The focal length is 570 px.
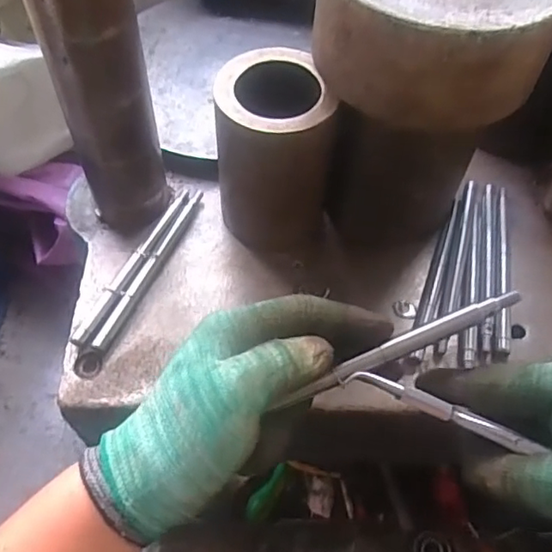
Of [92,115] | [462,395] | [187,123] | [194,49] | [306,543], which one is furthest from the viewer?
[306,543]

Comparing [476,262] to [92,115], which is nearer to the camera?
[92,115]

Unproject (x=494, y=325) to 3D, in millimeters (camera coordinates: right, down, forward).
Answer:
(164, 37, 437)

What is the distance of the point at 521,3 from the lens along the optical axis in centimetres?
30.6

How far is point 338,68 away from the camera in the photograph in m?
0.35

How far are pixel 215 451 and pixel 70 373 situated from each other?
0.651 ft

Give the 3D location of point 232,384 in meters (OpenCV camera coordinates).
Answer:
(-0.020, 0.050, 0.265)

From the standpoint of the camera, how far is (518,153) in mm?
539

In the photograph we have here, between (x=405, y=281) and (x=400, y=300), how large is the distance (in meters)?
0.02

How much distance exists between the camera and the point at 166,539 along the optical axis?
75.5 cm

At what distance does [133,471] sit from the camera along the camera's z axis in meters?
0.27

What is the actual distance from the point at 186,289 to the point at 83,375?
0.10 metres

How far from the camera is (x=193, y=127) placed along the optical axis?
52.3 cm

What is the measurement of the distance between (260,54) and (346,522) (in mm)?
615

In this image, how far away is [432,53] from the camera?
30.4 cm

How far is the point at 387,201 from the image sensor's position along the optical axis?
1.565 feet

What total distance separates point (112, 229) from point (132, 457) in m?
0.27

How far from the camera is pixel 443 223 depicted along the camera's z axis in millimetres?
488

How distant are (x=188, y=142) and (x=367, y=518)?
54.6 cm

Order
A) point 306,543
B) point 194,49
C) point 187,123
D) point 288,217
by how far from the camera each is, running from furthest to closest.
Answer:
point 306,543 → point 194,49 → point 187,123 → point 288,217

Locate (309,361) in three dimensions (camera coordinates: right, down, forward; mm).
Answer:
(16, 42, 285)

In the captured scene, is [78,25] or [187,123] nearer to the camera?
[78,25]
